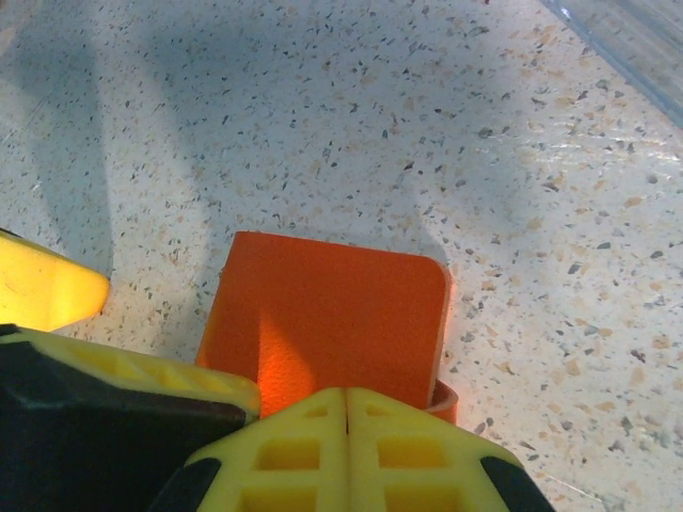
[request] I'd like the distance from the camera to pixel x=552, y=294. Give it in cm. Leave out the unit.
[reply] 9.8
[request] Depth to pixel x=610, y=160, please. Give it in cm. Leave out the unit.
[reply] 10.1
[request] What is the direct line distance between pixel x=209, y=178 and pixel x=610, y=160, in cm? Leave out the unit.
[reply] 13.3
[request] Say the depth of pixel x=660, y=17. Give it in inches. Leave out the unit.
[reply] 4.1
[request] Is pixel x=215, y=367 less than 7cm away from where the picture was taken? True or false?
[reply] False.
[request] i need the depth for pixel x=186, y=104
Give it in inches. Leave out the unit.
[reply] 7.3
